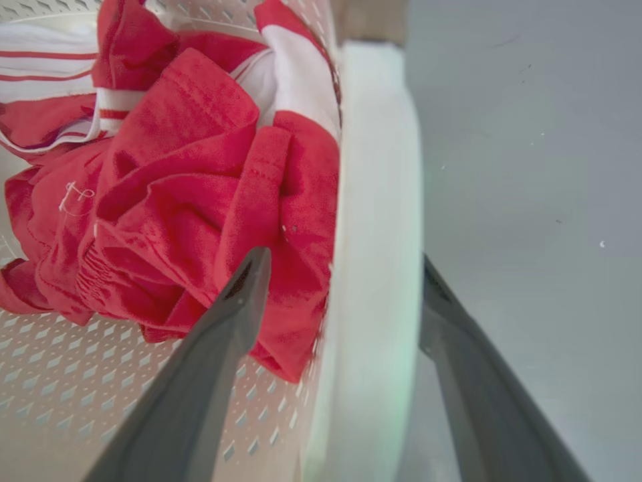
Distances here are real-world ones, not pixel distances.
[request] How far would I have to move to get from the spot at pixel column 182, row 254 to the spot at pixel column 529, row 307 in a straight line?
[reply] I get 20.7 cm.
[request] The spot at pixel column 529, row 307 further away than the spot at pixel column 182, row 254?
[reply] Yep.
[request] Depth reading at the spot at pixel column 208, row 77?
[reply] Around 15.8 cm.
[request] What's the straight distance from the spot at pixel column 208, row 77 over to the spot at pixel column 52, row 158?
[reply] Around 12.4 cm, point to point.
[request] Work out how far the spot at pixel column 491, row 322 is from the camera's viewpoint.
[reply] The depth is 21.5 cm.
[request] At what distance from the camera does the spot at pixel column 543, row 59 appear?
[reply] Estimated at 17.0 cm.
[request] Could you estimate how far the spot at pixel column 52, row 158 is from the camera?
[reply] It's about 20.4 cm away.
